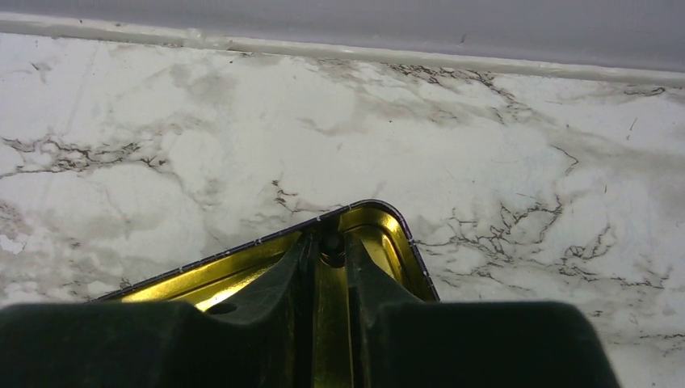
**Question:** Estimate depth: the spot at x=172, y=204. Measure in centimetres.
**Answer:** roughly 19 centimetres

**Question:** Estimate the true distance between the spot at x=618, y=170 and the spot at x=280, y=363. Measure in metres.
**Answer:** roughly 0.20 metres

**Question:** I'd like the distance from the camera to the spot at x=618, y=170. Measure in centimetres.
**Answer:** roughly 18 centimetres

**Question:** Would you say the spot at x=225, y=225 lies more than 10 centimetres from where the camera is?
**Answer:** yep

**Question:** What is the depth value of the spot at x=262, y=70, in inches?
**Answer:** roughly 8 inches

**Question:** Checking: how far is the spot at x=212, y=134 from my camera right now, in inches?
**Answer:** roughly 8 inches

